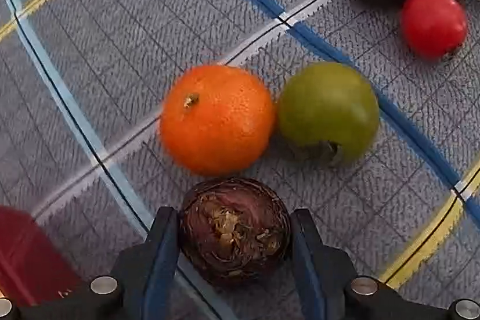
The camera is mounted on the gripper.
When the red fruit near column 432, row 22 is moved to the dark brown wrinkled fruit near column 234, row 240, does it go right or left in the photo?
left

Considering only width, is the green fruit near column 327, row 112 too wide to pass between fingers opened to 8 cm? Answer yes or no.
No

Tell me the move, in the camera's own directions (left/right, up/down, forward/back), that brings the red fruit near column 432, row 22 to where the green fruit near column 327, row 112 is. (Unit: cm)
left: 5.2, down: 3.8, back: 1.6

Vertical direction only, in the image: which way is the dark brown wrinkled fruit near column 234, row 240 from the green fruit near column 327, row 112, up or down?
down

